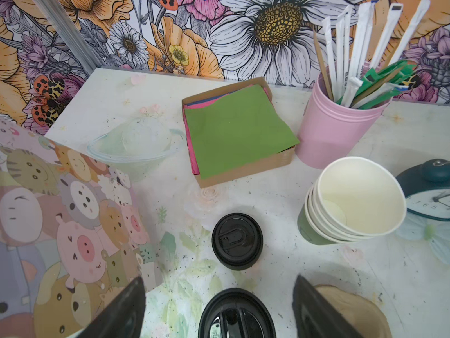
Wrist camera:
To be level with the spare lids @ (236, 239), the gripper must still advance 17.6cm.
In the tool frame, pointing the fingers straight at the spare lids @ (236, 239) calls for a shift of 3.3cm to the right and 13.9cm down.
